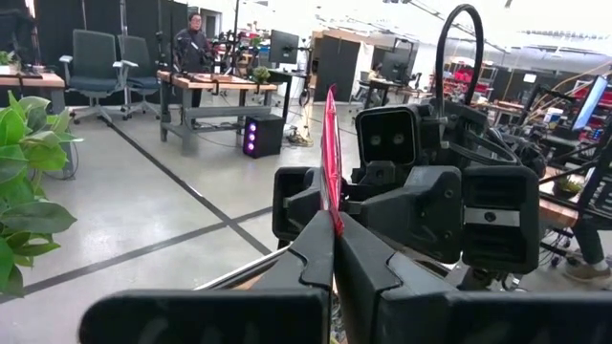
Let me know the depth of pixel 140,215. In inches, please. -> 91.6 in.
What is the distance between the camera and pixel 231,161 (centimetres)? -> About 364.3 cm.
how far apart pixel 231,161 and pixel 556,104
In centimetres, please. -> 325.2 cm
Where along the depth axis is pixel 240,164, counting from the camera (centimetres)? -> 359.7 cm from the camera.
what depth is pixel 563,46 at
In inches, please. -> The camera is 178.3 in from pixel 563,46.
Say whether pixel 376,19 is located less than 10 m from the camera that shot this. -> Yes
